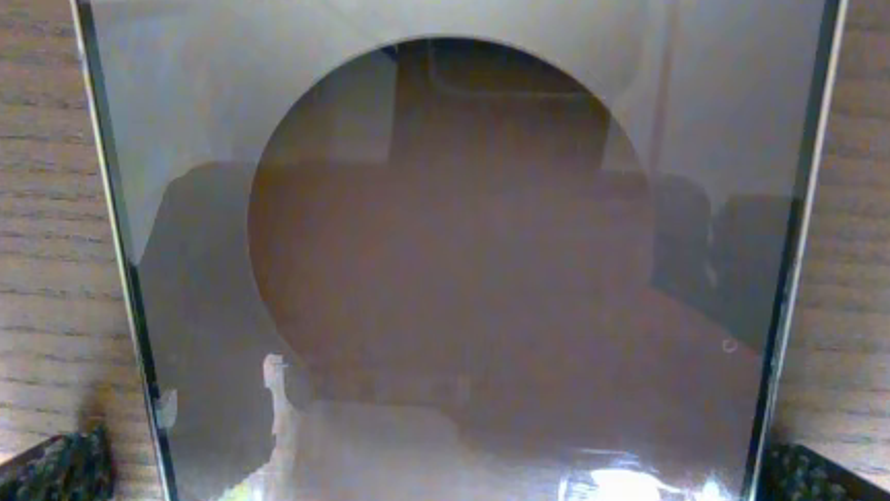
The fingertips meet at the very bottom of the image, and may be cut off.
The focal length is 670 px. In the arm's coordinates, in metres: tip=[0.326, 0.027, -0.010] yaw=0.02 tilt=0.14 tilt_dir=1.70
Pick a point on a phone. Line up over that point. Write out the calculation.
Phone: pixel (462, 244)
Going straight down, the gripper lands at: (438, 481)
Error right in the picture ≈ 0.003 m
Error up in the picture ≈ 0.036 m
Picture right, in the arm's axes = (cos(yaw), sin(yaw)) = (cos(0.02), sin(0.02)) = (1.000, 0.020)
Picture up, in the arm's axes = (-sin(yaw), cos(yaw)) = (-0.020, 1.000)
Move = error right × picture right + error up × picture up = 0.003 × (1.000, 0.020) + 0.036 × (-0.020, 1.000) = (0.002, 0.036) m
Goal = tip + move = (0.326, 0.027) + (0.002, 0.036) = (0.328, 0.063) m
Distance to move = √(0.002² + 0.036²) = 0.036 m
Lined up already (within 0.02 m)? 0.036 ≥ 0.02, so no
